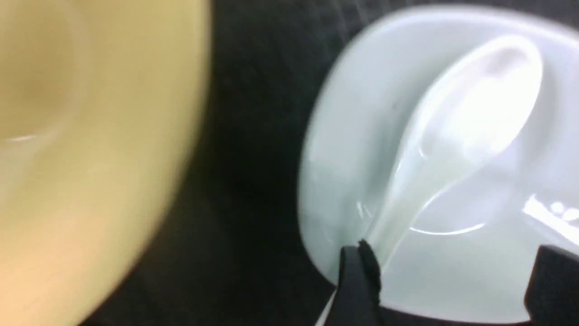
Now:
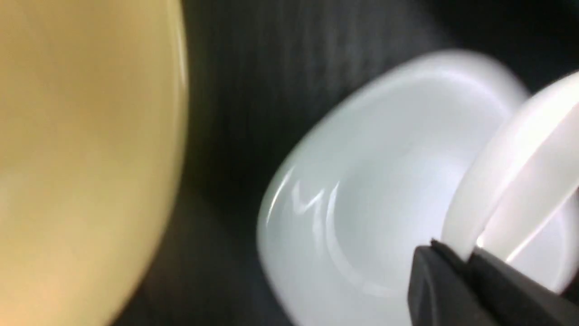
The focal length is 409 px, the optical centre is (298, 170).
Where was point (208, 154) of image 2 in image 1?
[229, 90]
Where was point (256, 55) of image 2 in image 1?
out of view
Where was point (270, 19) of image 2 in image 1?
out of view
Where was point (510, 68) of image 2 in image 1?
out of view
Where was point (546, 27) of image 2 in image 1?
out of view
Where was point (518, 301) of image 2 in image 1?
on the gripper
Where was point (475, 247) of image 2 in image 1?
on the gripper
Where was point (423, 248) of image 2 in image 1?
on the gripper
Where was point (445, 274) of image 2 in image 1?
on the gripper
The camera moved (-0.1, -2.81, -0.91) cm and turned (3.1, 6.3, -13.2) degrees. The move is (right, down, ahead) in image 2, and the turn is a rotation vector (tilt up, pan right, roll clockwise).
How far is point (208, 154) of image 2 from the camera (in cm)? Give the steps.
Same point in image 1: (229, 90)
Lens distortion: small
Without the rotation = (229, 90) rotated by (-3.1, -6.3, 13.2) degrees = (201, 92)
Disparity in y = 92 - 154 = -62 px
Pixels from centre = 92 - 170 = -78 px
Depth = (focal length * move down - pixels from centre * move ahead) / disparity = (409 * (-2.81) - (-78) * (-0.91)) / (-62) = (-1149.29 - 70.98) / (-62) = -1220.27 / (-62) = 19.7 cm
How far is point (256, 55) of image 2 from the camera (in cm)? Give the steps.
Same point in image 1: out of view, so can't triangulate
Depth ~ 18.7 cm
